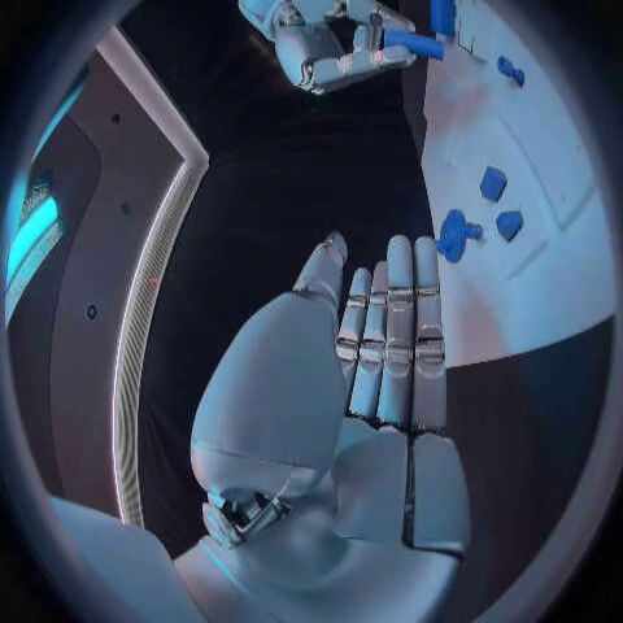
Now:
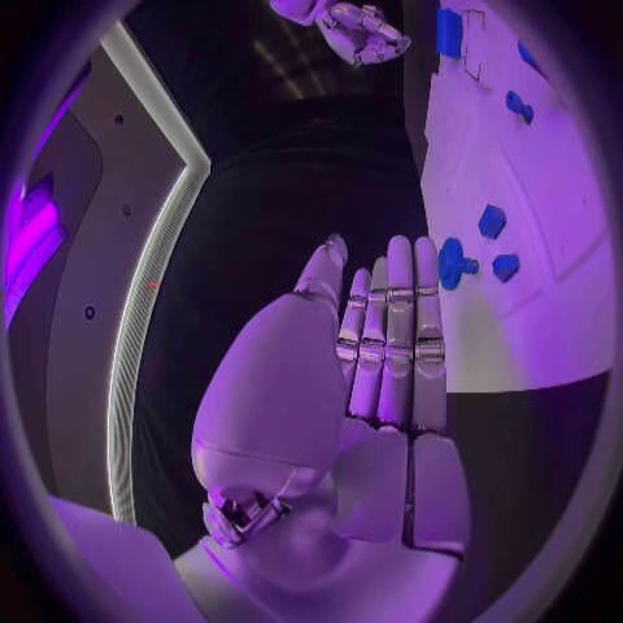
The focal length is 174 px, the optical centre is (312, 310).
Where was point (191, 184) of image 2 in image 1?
[190, 180]
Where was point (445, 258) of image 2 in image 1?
[448, 232]
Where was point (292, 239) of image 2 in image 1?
[293, 228]
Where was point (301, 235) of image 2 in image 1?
[302, 224]
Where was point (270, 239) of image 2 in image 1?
[270, 229]
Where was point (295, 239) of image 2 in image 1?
[295, 228]
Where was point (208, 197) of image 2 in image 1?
[207, 192]
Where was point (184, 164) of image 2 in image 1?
[183, 159]
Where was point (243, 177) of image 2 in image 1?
[241, 170]
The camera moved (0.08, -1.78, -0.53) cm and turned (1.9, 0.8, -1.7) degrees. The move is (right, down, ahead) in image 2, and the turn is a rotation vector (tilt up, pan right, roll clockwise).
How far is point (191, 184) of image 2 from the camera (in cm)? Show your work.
Match in image 1: (190, 180)
Lens distortion: too large to triangulate
Depth by eye ≈ 121.7 cm
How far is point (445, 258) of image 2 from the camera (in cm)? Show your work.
Match in image 1: (448, 232)
Lens distortion: too large to triangulate
Depth by eye ≈ 19.3 cm
